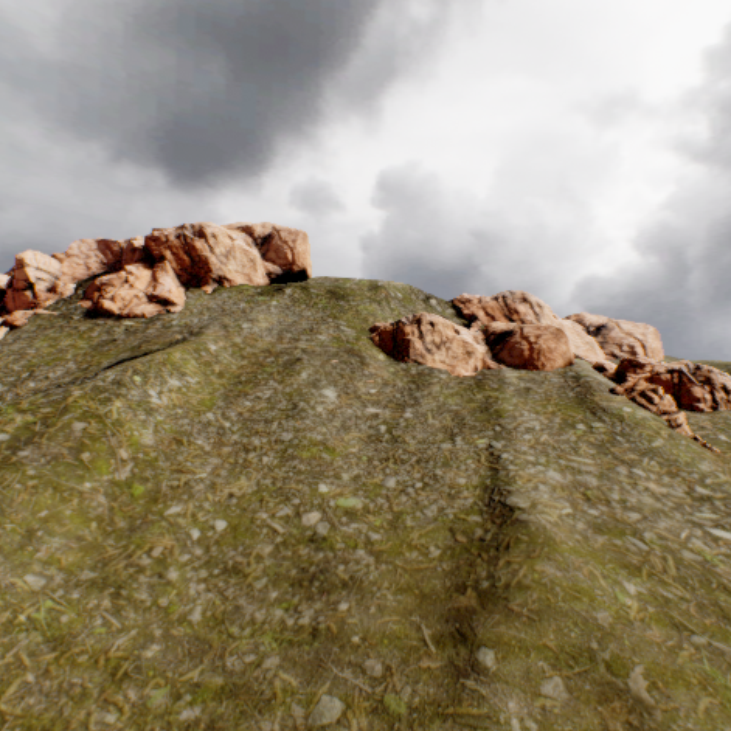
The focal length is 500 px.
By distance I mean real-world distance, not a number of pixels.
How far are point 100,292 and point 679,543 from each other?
75202 mm

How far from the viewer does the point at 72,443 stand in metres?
36.7

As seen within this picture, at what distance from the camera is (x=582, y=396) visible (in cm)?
4644

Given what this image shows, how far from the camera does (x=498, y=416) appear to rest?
144 feet

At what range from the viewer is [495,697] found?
19.5 m

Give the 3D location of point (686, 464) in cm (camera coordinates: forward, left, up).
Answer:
(3618, -2416, -741)

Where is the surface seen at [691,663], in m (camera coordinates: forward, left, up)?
(20.22, -13.36, -12.13)

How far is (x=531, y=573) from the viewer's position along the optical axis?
24.8 metres

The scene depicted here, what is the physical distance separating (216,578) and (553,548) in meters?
18.2

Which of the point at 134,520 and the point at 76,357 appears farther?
the point at 76,357

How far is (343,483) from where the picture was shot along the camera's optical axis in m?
36.1

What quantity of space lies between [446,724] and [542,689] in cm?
404

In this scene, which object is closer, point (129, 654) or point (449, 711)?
point (449, 711)

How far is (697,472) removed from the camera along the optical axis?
115 feet

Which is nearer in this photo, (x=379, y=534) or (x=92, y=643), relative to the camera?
(x=92, y=643)

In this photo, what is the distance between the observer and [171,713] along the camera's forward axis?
2122 centimetres

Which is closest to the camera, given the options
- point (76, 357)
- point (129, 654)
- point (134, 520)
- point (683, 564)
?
point (129, 654)

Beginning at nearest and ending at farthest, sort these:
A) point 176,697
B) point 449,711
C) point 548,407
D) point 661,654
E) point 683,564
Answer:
point 449,711 → point 661,654 → point 176,697 → point 683,564 → point 548,407

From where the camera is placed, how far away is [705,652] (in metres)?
20.7

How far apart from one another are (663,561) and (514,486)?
9.19 meters

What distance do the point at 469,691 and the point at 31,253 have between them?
277 feet

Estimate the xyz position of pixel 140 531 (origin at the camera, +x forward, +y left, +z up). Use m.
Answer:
(31.71, 13.42, -9.91)

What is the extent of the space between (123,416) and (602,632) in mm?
35428
